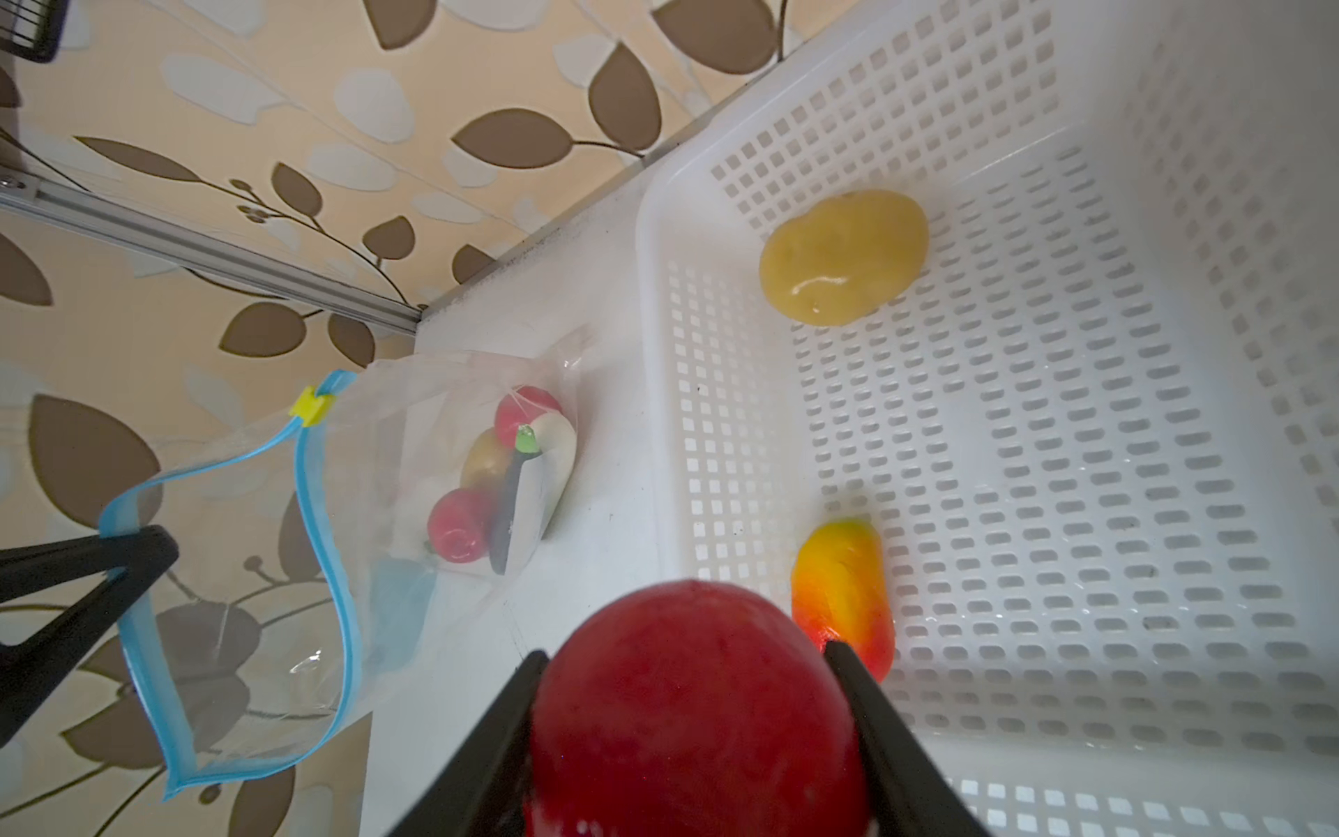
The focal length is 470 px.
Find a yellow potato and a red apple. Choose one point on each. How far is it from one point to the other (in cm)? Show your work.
Yellow potato: at (844, 257), depth ≈ 25.6 cm
Red apple: at (694, 725), depth ≈ 6.8 cm
Gap in the image plane ≈ 14.6 cm
Depth gap = 25.6 − 6.8 = 18.8 cm
Distance = √(gap in the image plane² + depth gap²) = √(14.6² + 18.8²) = 23.8 cm
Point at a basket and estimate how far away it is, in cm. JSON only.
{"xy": [1071, 420], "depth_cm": 22.4}
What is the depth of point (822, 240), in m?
0.262
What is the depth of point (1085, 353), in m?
0.225
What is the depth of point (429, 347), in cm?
69.6
